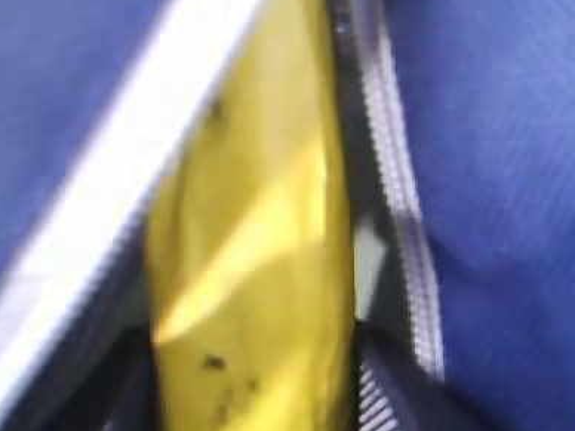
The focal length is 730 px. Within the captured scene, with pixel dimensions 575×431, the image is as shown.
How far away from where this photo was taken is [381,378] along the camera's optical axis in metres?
0.097

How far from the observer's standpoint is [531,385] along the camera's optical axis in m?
0.082

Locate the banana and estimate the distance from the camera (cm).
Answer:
(255, 382), 9.3 cm

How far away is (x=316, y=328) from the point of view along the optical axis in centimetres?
9.4

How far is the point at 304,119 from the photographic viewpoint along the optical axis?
91 millimetres

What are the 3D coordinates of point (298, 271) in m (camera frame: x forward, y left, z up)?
(0.093, -0.001, -0.007)

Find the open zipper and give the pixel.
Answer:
(391, 188)

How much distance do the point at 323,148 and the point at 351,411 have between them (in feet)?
0.127

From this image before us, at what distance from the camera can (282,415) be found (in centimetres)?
9.3

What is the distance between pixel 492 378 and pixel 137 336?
5.1 centimetres

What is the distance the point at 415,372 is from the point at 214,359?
0.028m

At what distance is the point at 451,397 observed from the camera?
10.1 cm

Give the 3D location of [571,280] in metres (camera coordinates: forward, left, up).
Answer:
(0.074, -0.028, -0.007)

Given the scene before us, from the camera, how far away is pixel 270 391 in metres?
0.093

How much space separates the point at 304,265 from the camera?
0.304ft
